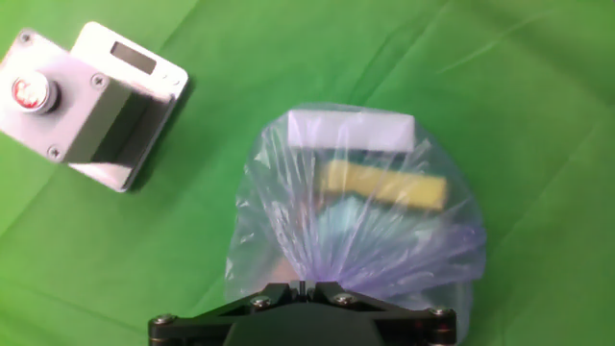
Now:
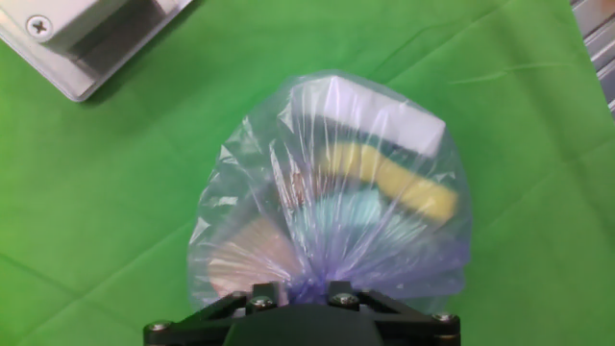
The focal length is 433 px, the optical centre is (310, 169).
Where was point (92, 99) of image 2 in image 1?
[134, 186]
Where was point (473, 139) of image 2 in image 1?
[483, 117]
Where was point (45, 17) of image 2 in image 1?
[57, 145]
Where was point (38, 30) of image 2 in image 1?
[56, 154]
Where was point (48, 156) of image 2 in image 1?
[117, 237]
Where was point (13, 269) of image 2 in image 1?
[114, 328]
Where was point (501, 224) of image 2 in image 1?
[550, 192]
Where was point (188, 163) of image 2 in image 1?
[218, 215]
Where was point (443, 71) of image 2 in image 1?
[425, 64]
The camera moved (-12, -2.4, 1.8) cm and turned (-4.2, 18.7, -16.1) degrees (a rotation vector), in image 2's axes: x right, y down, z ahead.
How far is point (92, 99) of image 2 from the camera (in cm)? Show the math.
Same point in image 1: (134, 186)
Lens distortion: small
With the camera's turn undone = (134, 186) rotated by (4.2, -18.7, 16.1) degrees = (-55, 71)
Disparity in x = -55 - 92 = -147 px
Pixels from centre = -55 - 310 = -365 px
Depth = (focal length * move right - pixels from centre * move ahead) / disparity = (433 * (-12) - (-365) * 1.8) / (-147) = (-5196 - (-657)) / (-147) = -4539 / (-147) = 30.9 cm
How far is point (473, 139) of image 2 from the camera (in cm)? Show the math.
Same point in image 1: (483, 117)
Lens distortion: small
With the camera's turn undone = (483, 117) rotated by (4.2, -18.7, 16.1) degrees = (347, 118)
Disparity in x = 347 - 473 = -126 px
Pixels from centre = 347 - 310 = 37 px
Depth = (focal length * move right - pixels from centre * move ahead) / disparity = (433 * (-12) - 37 * 1.8) / (-126) = (-5196 - 66.6) / (-126) = -5262.6 / (-126) = 41.8 cm
